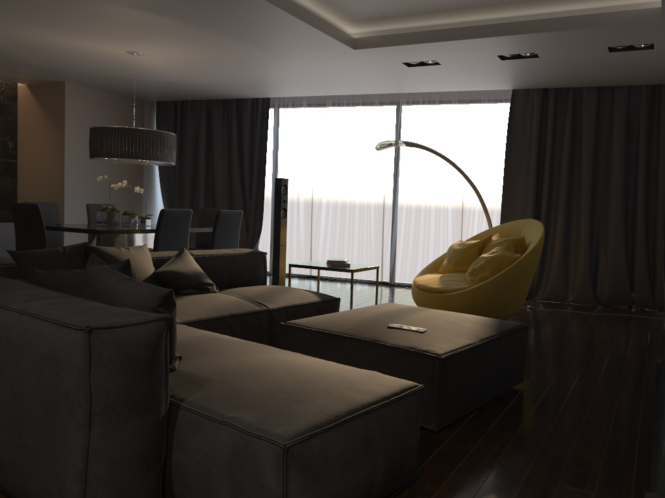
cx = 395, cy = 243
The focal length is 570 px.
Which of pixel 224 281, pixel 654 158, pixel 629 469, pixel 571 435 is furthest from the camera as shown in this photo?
pixel 654 158

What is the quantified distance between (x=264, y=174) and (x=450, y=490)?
676 cm

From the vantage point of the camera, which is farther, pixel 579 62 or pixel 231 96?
pixel 231 96

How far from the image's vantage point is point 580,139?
6.65m

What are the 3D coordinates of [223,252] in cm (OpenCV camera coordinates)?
(-130, 7, 431)

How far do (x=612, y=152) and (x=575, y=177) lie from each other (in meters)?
0.50

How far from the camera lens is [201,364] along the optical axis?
2.16 meters

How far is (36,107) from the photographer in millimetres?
7559

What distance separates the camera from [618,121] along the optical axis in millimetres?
6380

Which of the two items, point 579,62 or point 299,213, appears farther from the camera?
point 299,213

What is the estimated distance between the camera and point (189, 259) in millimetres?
3859

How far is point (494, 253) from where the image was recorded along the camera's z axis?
16.3ft

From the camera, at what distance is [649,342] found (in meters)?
4.85

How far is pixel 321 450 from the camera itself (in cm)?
168

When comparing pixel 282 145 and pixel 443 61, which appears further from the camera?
pixel 282 145

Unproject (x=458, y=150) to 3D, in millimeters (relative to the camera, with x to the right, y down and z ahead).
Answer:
(820, -1208, 7444)

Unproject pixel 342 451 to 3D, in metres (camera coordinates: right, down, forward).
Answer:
(-0.16, 0.64, 1.75)

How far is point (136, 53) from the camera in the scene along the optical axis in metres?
5.72

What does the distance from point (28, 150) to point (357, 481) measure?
308 inches

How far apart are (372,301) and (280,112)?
3439 mm

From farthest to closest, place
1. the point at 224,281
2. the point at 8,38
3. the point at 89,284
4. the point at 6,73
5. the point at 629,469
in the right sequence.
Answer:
the point at 6,73 > the point at 8,38 > the point at 224,281 > the point at 629,469 > the point at 89,284

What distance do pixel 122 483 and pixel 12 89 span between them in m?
7.87

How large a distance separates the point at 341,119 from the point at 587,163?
3.35 metres
